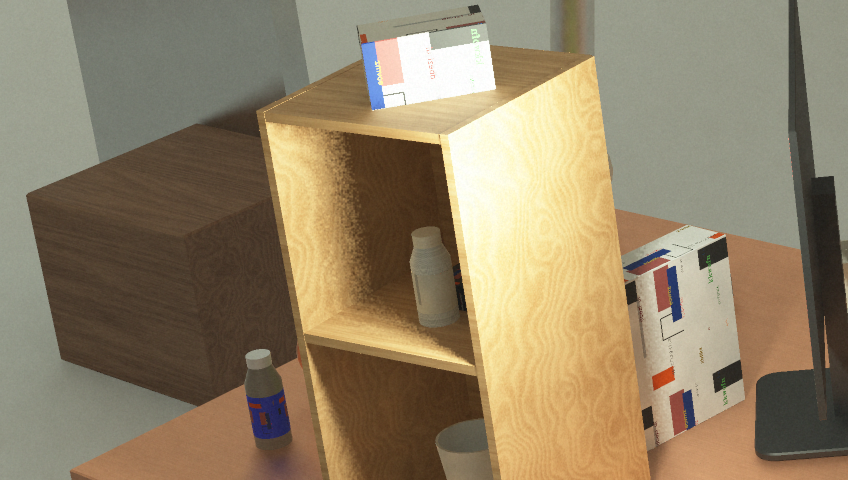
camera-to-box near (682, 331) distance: 3.11 m
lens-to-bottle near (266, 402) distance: 3.25 m
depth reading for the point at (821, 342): 2.92 m
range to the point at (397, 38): 2.75 m
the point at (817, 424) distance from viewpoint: 3.09 m
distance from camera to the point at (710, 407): 3.17 m
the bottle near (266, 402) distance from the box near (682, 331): 0.51 m
